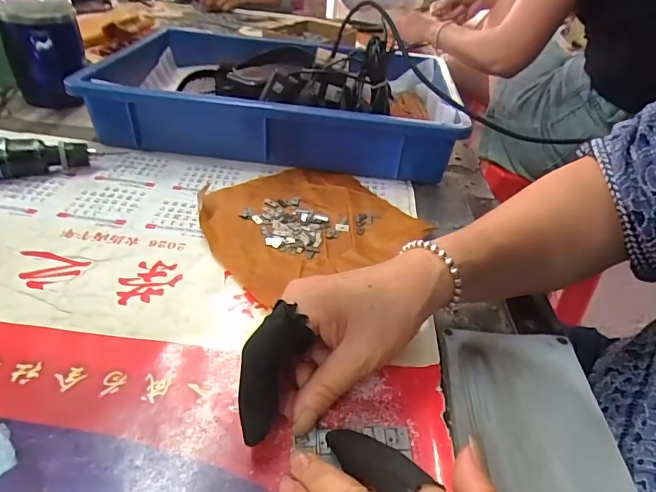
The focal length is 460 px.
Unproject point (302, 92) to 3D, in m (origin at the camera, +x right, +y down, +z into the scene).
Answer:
(-0.031, -0.186, 0.555)

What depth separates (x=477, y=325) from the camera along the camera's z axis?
351mm

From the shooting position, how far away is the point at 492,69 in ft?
2.730

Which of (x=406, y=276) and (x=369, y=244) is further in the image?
(x=369, y=244)

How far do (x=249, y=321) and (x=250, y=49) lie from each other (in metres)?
0.521

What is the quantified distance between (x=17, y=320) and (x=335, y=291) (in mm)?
232

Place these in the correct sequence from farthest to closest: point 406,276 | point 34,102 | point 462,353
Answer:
point 34,102 > point 462,353 > point 406,276

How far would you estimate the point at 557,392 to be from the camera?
11.81 inches

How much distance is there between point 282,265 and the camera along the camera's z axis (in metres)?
0.389

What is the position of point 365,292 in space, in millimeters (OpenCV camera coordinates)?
(21, 27, 258)

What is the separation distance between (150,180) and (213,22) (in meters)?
0.881

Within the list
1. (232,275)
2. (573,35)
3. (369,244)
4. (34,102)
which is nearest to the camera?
(232,275)

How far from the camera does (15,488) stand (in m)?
0.232

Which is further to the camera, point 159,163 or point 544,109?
point 544,109

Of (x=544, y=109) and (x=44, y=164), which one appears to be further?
(x=544, y=109)

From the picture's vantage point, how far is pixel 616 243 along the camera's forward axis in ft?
1.099

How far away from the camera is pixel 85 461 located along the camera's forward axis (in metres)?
0.245

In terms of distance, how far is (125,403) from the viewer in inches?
10.83

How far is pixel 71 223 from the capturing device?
0.413 m

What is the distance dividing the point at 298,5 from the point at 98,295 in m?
1.627

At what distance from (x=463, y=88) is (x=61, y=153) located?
0.908m

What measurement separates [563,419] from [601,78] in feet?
2.221

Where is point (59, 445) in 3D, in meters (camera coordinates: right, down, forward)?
(-0.148, 0.110, 0.251)
